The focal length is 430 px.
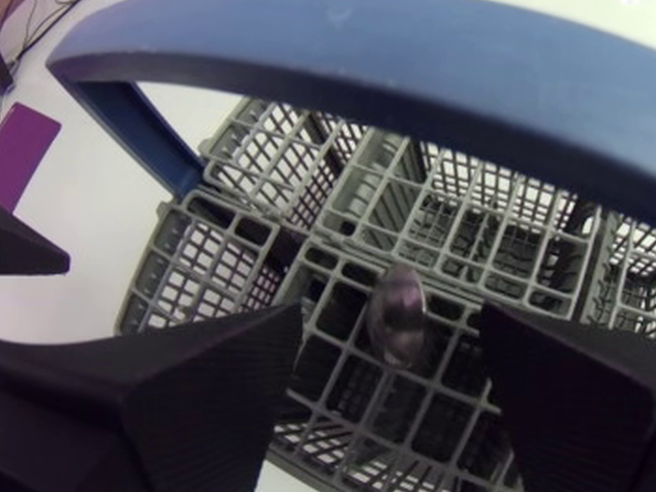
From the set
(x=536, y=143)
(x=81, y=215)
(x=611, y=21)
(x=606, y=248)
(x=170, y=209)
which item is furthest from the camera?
(x=81, y=215)

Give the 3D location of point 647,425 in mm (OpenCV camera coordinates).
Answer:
(39, 24, 39)

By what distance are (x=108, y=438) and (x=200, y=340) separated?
29mm

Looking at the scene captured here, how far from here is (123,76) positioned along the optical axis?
0.069 metres

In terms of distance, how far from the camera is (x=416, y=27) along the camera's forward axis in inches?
1.47

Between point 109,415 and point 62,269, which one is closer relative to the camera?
point 109,415

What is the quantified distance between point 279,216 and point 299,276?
0.023 m

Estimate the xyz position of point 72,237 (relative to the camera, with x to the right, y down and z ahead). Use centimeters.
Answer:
(-25.7, -0.2, 37.3)

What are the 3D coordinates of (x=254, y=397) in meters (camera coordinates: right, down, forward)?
(-0.017, 0.033, 0.090)

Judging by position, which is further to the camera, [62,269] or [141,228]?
[141,228]

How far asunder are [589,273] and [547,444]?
7.0cm

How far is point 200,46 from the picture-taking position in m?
0.049

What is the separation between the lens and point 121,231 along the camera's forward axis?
1.148 feet

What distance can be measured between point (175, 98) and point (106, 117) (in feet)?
1.009

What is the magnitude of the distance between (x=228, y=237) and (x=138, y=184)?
0.836 feet

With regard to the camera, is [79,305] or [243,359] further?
[79,305]

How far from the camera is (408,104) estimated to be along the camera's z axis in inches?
1.45

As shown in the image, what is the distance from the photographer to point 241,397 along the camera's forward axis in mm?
83

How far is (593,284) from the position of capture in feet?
0.379

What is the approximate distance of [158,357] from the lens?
61 millimetres

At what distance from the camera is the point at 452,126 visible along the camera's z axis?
3.6 centimetres

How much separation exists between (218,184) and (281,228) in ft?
0.119

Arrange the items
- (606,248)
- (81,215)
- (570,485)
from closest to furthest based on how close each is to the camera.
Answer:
(570,485)
(606,248)
(81,215)
